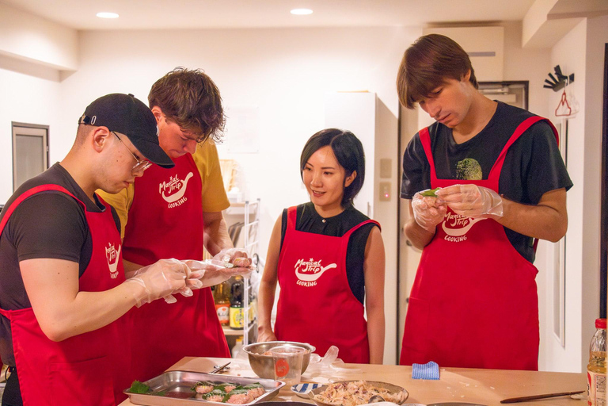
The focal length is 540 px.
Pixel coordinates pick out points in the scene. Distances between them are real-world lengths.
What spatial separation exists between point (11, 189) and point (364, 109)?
285cm

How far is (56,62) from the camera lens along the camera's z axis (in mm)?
4617

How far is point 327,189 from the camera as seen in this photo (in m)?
2.05

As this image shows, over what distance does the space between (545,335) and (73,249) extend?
4.05m

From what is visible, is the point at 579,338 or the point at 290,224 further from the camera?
the point at 579,338

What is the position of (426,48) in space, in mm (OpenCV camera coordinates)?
(391, -492, 1734)

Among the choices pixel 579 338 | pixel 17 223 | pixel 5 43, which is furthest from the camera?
pixel 5 43

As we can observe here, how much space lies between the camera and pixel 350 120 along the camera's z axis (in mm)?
4367

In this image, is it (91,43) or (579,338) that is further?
(91,43)

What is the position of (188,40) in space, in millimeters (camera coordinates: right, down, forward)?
(-1016, -1436, 4789)

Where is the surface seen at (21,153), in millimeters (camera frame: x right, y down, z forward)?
(-2320, -407, 4461)

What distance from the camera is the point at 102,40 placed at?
488 cm

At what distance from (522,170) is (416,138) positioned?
39 cm

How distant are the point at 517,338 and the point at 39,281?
140 cm

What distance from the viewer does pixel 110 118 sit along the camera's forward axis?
55.1 inches

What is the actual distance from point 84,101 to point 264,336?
381 centimetres

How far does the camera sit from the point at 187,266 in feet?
5.33

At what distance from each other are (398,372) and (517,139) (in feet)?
2.66

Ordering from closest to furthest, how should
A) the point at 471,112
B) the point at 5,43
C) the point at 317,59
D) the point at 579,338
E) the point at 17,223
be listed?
1. the point at 17,223
2. the point at 471,112
3. the point at 579,338
4. the point at 5,43
5. the point at 317,59

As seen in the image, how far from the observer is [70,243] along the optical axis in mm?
1280

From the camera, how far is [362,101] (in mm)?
4336

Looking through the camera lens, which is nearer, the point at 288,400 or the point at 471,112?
the point at 288,400

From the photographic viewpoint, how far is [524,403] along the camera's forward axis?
1378mm
